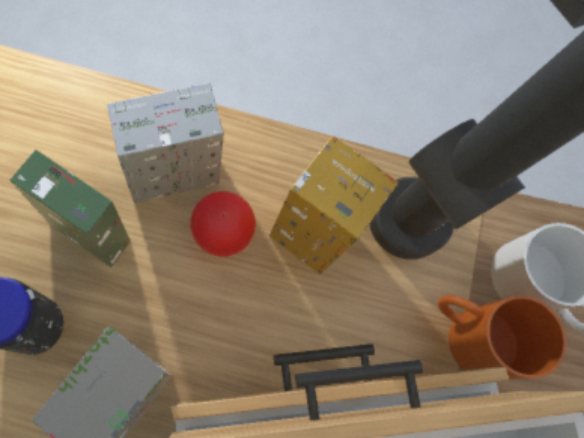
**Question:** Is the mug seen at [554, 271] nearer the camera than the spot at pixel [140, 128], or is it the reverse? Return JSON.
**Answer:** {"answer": "spot at pixel [140, 128]"}

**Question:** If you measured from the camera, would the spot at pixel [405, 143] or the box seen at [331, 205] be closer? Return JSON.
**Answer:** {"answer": "box seen at [331, 205]"}

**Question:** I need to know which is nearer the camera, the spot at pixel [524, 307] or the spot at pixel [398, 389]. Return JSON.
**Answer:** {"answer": "spot at pixel [398, 389]"}

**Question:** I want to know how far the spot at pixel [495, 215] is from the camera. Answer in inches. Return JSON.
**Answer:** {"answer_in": 30.5}

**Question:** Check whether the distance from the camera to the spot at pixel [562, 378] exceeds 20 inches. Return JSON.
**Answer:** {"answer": true}

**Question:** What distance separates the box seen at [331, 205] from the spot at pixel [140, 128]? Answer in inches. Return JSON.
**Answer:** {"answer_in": 7.6}

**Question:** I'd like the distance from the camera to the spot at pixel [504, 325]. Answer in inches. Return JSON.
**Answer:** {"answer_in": 29.0}

